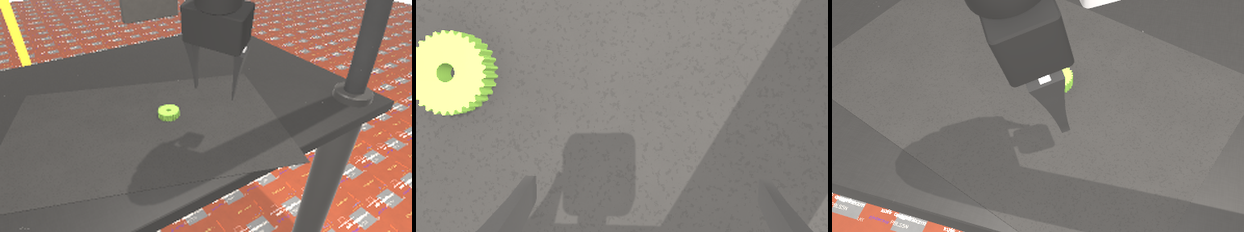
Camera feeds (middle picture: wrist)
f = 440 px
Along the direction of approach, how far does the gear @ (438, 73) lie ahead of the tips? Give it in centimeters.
Approximately 11.1 cm.
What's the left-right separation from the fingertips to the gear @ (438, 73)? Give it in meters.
Looks like 0.117 m to the left.
